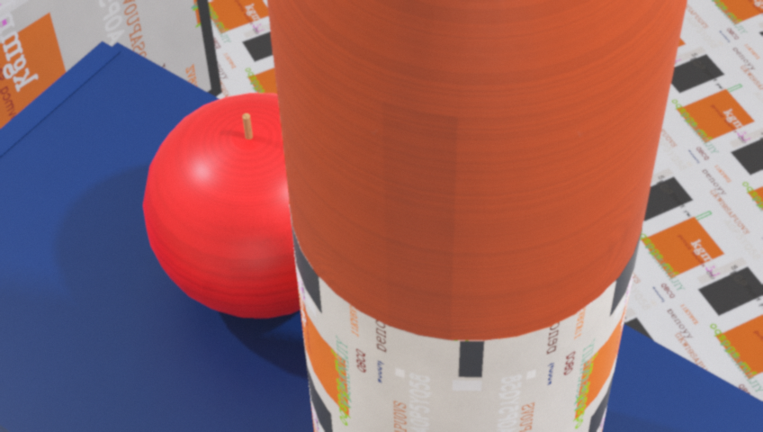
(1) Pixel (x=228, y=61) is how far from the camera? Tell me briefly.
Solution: Close to 232.0 cm.
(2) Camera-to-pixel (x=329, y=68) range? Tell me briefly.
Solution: Around 28.5 cm.
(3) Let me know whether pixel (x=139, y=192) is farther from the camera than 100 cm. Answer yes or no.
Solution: no
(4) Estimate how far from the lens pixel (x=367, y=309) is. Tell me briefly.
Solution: About 34.2 cm.
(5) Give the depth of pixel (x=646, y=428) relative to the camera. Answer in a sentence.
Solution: I'd say 50.0 cm.
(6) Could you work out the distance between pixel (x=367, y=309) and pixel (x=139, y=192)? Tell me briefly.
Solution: Looks like 24.5 cm.
